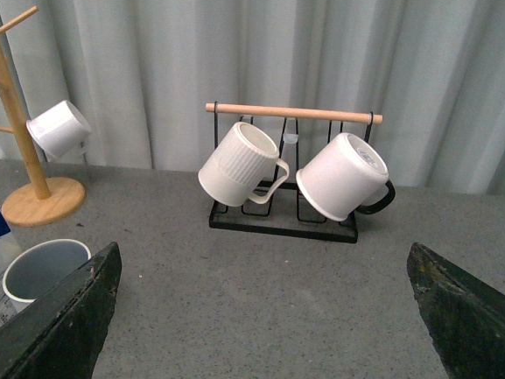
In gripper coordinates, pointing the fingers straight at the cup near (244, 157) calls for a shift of 0.4 inches to the right and 5.6 inches down.
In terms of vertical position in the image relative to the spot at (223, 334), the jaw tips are further up.
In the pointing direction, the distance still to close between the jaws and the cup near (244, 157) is 13.0 inches.
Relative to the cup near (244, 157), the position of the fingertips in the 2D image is lower.
